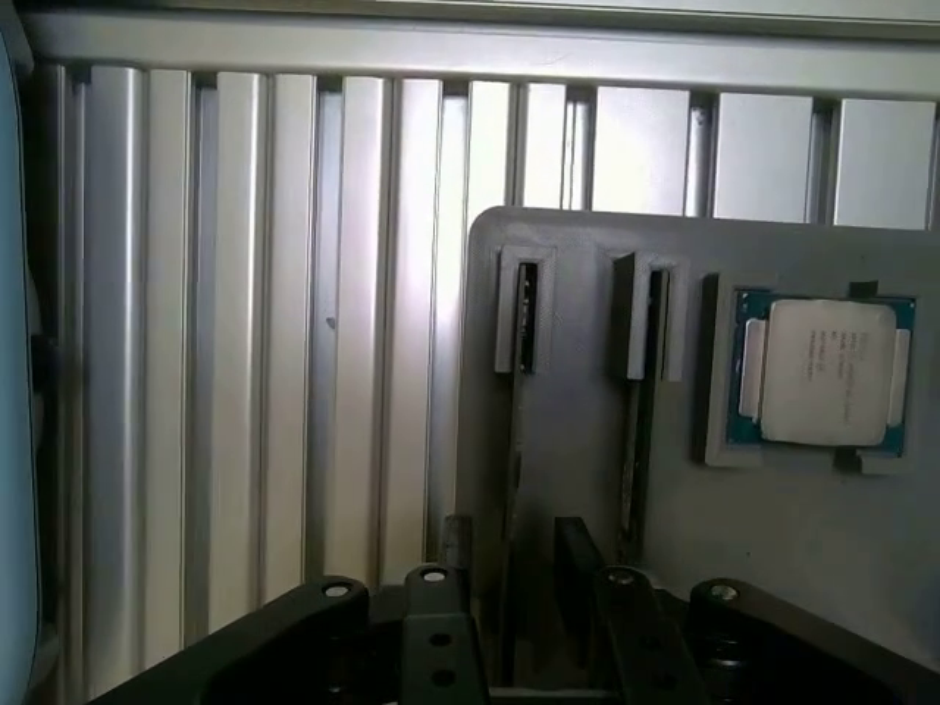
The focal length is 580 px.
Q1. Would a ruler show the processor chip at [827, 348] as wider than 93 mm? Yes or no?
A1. No.

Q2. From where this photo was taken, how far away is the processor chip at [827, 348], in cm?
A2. Approximately 16.6 cm.

